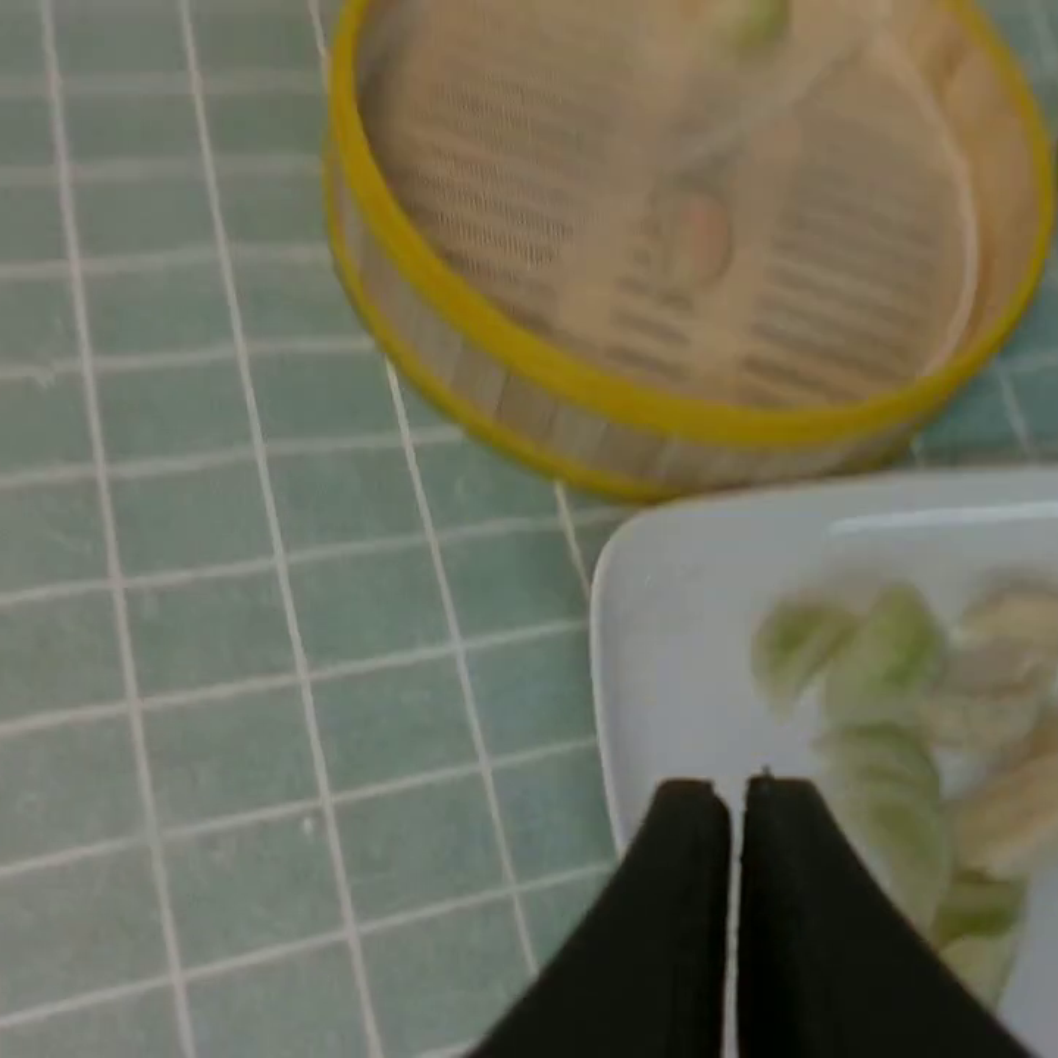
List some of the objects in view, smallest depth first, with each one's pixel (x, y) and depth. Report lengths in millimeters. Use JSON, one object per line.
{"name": "green dumpling", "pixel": [897, 653], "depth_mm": 429}
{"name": "bamboo steamer basket", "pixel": [629, 256], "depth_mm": 476}

